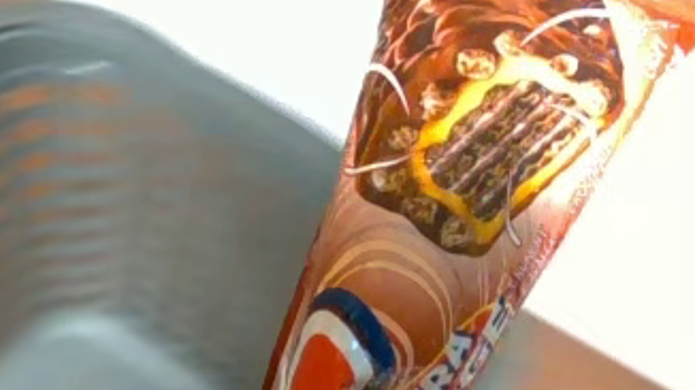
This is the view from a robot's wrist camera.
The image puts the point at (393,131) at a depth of 95 mm.
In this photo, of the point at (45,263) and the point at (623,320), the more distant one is the point at (623,320).
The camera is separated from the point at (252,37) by 631 mm.
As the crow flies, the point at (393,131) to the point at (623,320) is 622 mm.
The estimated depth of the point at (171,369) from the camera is 503 mm.
